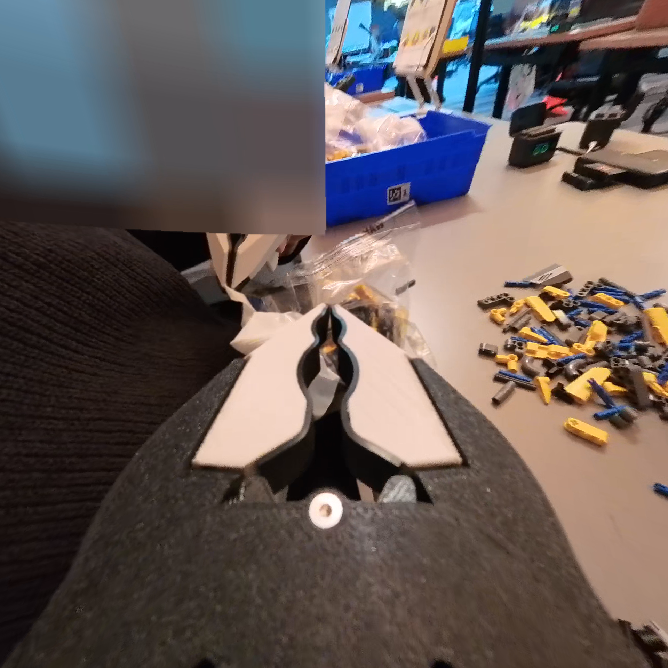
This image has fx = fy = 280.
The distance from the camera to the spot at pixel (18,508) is 11.1 centimetres.
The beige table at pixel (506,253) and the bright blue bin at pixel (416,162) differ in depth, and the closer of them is the beige table.
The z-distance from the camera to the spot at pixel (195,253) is 38.6 centimetres.
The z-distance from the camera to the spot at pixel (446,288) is 33.7 centimetres.
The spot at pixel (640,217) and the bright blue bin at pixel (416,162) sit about 31.4 centimetres from each other.
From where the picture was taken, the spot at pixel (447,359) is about 26.6 centimetres away.
